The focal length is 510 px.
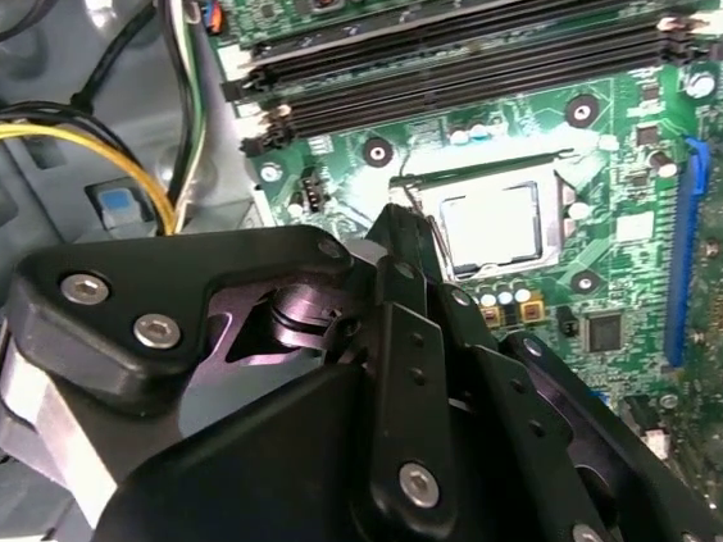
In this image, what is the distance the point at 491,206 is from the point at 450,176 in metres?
0.020

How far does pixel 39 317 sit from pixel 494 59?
158 millimetres

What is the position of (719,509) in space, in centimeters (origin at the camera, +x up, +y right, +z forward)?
(-10.0, 15.0, 21.0)

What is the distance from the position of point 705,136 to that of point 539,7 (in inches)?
3.14

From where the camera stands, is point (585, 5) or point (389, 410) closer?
point (389, 410)

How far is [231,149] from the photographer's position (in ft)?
0.688

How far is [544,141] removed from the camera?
7.42 inches

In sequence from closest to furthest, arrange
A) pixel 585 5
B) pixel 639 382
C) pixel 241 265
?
1. pixel 241 265
2. pixel 585 5
3. pixel 639 382

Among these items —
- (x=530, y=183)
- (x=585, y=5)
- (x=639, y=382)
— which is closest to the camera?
(x=585, y=5)

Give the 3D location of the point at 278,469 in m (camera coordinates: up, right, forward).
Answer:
(-0.025, -0.011, 0.065)

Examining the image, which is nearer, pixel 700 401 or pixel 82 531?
pixel 82 531

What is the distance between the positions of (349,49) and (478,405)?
0.420 feet

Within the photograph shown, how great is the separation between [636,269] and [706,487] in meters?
0.100

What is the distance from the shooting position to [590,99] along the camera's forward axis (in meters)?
0.178

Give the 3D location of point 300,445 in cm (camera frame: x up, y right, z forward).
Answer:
(-2.4, -0.8, 7.0)

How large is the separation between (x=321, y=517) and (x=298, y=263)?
0.054 m

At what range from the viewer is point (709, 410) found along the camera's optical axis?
0.203 metres

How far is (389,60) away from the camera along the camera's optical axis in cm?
17.4

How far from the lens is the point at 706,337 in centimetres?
19.3

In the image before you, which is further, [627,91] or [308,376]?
[627,91]

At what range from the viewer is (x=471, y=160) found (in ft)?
0.639

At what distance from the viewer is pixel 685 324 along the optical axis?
21.2cm

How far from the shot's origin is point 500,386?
92mm
